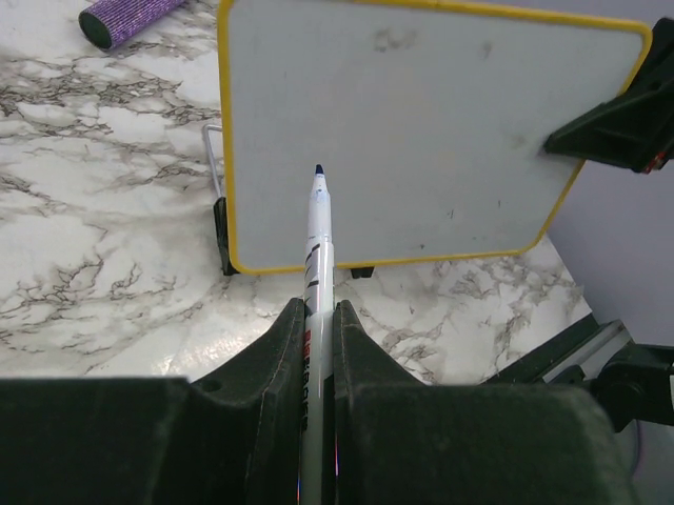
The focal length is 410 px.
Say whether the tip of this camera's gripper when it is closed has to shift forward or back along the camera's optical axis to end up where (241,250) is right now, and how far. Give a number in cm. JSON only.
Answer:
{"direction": "forward", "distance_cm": 16.4}

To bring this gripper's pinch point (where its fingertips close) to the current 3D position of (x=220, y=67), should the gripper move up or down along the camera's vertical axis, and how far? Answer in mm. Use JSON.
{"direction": "up", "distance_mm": 125}

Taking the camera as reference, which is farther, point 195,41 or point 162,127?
point 195,41

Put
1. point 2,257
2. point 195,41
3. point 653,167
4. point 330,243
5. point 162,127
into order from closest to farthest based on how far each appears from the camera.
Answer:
point 330,243 → point 2,257 → point 653,167 → point 162,127 → point 195,41

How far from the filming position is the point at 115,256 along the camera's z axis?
12.77 inches

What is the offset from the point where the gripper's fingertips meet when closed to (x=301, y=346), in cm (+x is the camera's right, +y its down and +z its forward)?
(-0.4, 0.6, -3.3)

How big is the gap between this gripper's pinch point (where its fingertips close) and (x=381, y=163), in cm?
17.3

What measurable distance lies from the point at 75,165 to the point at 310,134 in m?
0.213

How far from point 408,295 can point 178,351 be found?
0.868 ft

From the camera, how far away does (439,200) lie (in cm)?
33.6

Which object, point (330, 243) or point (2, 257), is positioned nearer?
point (330, 243)

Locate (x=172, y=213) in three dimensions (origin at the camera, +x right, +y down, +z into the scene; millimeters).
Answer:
(-150, -40, 367)

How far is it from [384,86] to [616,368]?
0.406 m

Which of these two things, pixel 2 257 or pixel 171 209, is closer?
pixel 2 257

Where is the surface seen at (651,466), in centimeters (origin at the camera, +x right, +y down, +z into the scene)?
(44.6, 29.9, 58.4)

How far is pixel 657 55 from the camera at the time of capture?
0.305 meters

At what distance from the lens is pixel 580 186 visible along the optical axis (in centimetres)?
73.6

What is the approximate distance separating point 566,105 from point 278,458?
32.8 centimetres

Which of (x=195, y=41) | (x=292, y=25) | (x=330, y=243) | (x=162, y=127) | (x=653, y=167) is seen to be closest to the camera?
(x=330, y=243)

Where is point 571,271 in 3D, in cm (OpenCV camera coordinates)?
(43.9, 2.7, 77.6)

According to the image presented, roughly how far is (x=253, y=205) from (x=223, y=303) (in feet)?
0.360

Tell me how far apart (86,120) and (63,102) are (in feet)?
0.077

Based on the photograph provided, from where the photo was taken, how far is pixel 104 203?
33.8 centimetres

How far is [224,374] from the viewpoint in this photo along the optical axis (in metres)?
0.083

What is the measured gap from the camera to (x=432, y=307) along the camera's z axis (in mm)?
496

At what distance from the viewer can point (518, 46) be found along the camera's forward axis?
0.866 ft

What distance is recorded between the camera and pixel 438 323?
1.607 feet
